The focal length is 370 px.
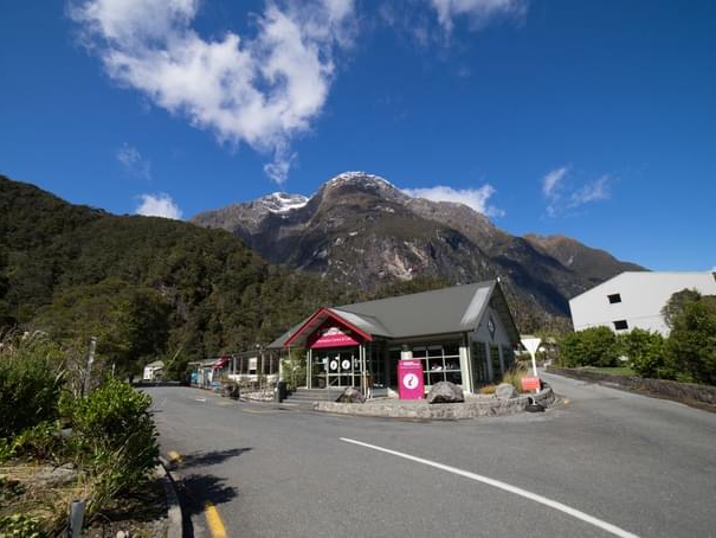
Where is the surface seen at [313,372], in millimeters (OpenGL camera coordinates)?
(-2563, -5882, -21089)

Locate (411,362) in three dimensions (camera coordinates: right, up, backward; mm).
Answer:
(2306, -4076, -16471)

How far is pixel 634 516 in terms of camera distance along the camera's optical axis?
4138mm

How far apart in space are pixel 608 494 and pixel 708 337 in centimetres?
1235

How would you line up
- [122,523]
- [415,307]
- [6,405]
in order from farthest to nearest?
[415,307] → [6,405] → [122,523]

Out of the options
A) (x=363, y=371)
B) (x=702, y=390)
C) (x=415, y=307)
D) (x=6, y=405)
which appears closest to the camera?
(x=6, y=405)

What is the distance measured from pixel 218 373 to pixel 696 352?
49.0m

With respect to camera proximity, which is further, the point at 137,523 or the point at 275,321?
the point at 275,321

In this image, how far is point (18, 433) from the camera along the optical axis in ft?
17.4

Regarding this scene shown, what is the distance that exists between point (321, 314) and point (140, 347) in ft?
188

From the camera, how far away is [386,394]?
19371mm

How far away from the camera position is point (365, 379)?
18.0 metres

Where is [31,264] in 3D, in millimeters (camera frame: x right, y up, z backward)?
(-67532, 765, -74561)

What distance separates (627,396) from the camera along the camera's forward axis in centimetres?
1563

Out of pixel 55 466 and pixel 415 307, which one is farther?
pixel 415 307

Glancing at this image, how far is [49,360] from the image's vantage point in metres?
6.58

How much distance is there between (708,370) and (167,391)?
33.3 metres

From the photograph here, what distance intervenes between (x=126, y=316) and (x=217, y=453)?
47362mm

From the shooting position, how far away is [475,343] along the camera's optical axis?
62.7ft

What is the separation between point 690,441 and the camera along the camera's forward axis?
773 centimetres

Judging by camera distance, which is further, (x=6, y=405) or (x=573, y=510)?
(x=6, y=405)

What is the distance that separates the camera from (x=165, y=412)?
15288 millimetres

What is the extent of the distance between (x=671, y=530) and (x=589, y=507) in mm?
722
